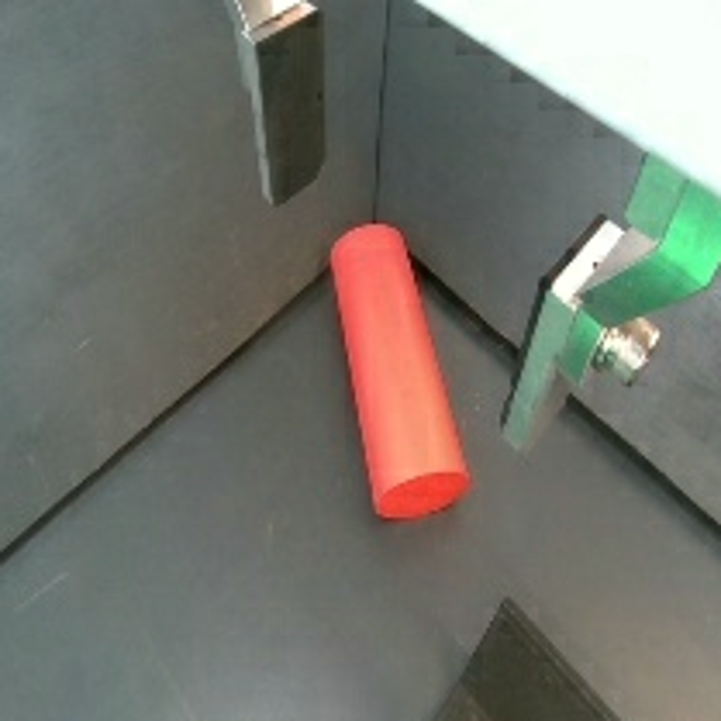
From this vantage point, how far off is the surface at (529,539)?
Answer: 29.8 cm
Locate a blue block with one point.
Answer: No blue block in view
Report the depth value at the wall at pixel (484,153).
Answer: 37.2 cm
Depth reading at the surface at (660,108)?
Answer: 6.8 cm
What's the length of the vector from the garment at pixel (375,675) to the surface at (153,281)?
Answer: Can't see any garment
